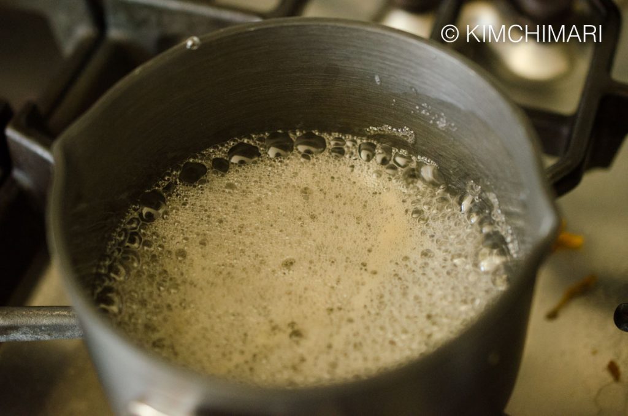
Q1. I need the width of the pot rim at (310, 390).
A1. ~0.142 meters

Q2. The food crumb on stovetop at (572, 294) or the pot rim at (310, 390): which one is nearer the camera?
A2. the pot rim

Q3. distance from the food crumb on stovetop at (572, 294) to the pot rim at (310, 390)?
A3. ~0.178 meters

